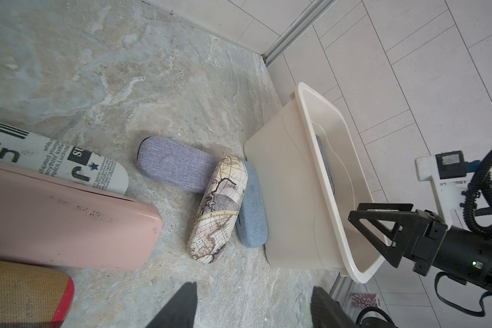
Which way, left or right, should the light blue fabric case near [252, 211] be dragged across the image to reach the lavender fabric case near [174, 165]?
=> left
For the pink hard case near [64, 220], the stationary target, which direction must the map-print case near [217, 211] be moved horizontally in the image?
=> left
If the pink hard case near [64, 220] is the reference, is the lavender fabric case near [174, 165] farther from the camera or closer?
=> farther
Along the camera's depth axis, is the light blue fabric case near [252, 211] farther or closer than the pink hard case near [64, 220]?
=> farther
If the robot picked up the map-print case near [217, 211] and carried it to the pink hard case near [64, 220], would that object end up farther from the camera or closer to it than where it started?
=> closer
